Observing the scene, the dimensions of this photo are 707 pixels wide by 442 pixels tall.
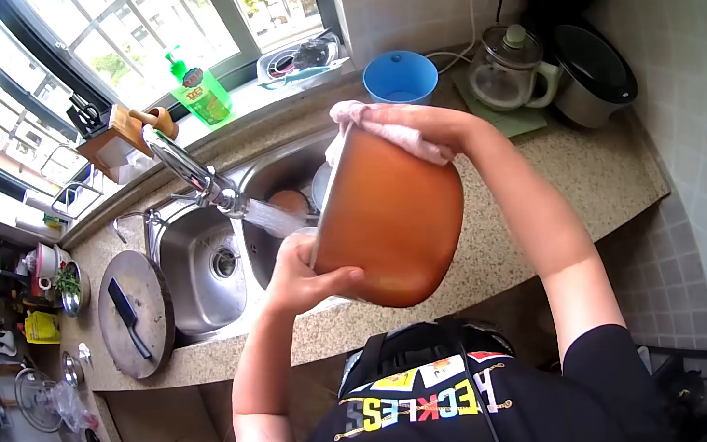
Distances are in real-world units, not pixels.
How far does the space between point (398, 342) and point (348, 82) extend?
616 mm

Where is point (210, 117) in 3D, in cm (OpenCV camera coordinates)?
(-36.7, -25.7, 66.1)

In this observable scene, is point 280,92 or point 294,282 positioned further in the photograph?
point 280,92

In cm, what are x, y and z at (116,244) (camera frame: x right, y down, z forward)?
(-80.2, 8.3, 76.4)

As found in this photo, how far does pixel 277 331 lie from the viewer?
12.26 inches

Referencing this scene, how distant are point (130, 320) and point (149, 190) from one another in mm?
396

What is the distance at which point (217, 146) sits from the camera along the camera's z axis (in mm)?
743

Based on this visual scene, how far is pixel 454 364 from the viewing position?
0.266 meters

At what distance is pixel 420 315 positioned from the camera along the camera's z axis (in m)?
0.582

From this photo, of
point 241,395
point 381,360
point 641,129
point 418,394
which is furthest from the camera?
point 641,129

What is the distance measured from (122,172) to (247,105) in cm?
52.0

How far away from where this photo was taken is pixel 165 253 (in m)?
0.780

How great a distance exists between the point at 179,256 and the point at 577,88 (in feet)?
3.916

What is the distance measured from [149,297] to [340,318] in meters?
0.533

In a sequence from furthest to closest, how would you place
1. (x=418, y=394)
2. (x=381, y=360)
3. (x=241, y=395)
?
(x=381, y=360) → (x=241, y=395) → (x=418, y=394)

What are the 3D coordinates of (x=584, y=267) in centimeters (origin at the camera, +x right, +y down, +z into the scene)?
(23.5, 5.0, 23.6)

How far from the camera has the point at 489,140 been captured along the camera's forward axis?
285 mm

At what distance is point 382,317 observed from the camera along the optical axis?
1.949 ft

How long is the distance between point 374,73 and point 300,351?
2.150 ft

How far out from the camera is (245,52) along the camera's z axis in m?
0.673

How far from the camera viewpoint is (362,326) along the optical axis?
0.596 metres

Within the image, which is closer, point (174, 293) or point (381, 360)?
point (381, 360)

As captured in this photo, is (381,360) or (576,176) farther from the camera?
(576,176)
